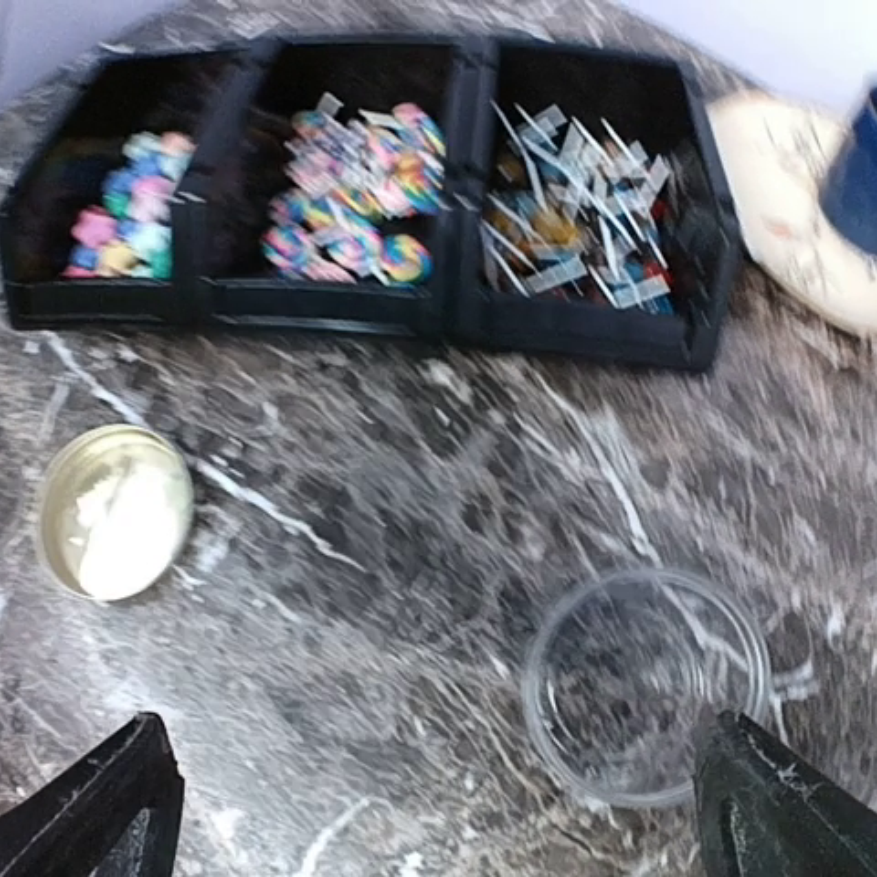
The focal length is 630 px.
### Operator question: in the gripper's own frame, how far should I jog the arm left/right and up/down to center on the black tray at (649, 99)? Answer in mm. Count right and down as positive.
120, -129

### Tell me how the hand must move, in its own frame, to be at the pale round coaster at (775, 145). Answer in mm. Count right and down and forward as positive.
229, -117, 342

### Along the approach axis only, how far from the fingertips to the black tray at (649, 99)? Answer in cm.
30

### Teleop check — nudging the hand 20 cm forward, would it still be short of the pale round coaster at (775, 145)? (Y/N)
Y

